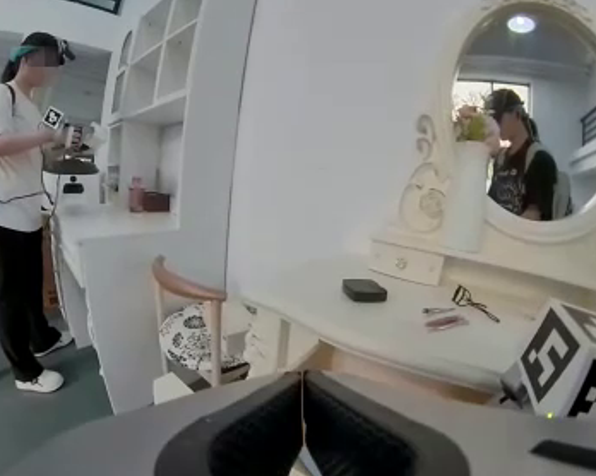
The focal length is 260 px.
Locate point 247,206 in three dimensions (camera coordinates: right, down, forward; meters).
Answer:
(-0.207, -0.131, 1.045)

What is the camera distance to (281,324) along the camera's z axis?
1.412ft

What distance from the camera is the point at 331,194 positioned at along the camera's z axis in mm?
814

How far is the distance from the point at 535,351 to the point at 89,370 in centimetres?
160.8

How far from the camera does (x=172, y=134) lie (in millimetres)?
1324

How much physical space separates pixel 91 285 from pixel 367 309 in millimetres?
804

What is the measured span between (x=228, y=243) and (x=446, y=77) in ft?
3.282

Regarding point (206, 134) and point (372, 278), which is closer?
point (372, 278)

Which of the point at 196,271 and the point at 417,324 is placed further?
the point at 196,271

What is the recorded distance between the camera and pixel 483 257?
484 mm

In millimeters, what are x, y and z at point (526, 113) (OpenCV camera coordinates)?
(572, -323, 490)

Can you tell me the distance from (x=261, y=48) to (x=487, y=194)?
3.278 ft

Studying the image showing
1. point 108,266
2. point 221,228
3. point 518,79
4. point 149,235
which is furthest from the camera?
point 221,228

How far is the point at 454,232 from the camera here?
51.6 centimetres

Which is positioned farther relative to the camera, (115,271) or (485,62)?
(115,271)

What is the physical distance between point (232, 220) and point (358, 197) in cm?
58.4

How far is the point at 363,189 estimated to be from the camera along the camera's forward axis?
0.747 meters

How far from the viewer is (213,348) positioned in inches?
25.49

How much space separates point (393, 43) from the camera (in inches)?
25.37

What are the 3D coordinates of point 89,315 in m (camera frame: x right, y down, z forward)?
(-0.685, 0.247, 0.693)

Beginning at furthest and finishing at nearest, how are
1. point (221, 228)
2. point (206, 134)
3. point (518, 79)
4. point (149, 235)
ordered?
1. point (221, 228)
2. point (206, 134)
3. point (149, 235)
4. point (518, 79)

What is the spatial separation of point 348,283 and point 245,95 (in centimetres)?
93.8

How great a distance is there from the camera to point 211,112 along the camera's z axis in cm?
92.8
